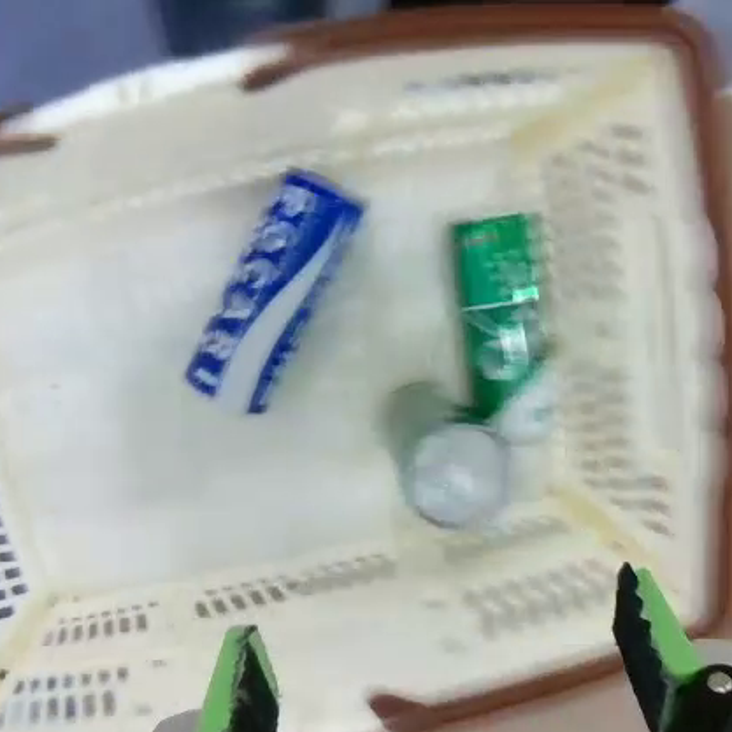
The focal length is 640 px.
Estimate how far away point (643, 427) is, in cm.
28.3
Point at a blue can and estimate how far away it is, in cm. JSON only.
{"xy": [272, 292], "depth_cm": 32.3}
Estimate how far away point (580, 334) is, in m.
0.330
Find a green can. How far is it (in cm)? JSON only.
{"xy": [492, 301], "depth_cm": 34.1}
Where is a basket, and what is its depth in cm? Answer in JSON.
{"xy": [627, 229], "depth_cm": 25.3}
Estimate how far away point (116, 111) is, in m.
0.165
